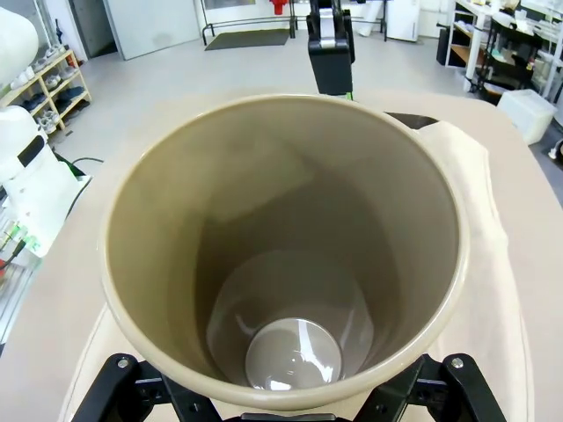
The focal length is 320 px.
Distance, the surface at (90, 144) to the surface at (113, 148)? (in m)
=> 0.287
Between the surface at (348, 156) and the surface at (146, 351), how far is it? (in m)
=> 0.094
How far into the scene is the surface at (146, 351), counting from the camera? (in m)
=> 0.060
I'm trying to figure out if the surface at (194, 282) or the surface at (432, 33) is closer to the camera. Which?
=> surface at (194, 282)
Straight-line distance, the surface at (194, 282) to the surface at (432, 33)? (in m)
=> 3.973
